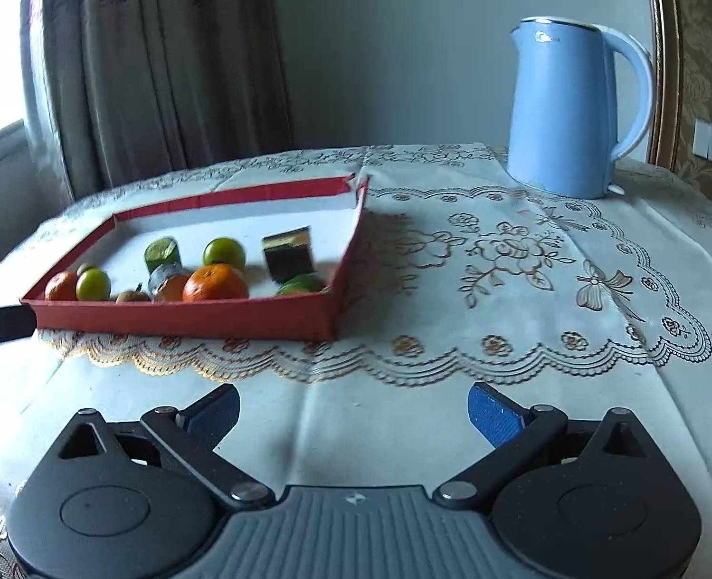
[request] Who's farther from the camera here, the light blue kettle near (567,109) or the shallow red tray near (186,313)?
[reply] light blue kettle
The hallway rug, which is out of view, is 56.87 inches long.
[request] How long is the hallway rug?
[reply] 56.87 inches
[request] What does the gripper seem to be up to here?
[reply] Its open, empty fingers face the table, so it may be about to pick something up, though the exact task isn't clear.
[request] Measure how far the light blue kettle near (567,109) and the surface at (403,76) are from each other. Report lengths in inches. Roughly is fine.
[reply] 32
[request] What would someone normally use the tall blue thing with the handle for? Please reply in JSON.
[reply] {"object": "blue kettle or jug", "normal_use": "holding and pouring liquids such as water"}
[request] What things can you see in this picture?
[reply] I can see a blue jug-like kettle, a red-sided tray holding fruit and a few other small items, a patterned tablecloth, a dark curtain and a black two-fingered gripper.
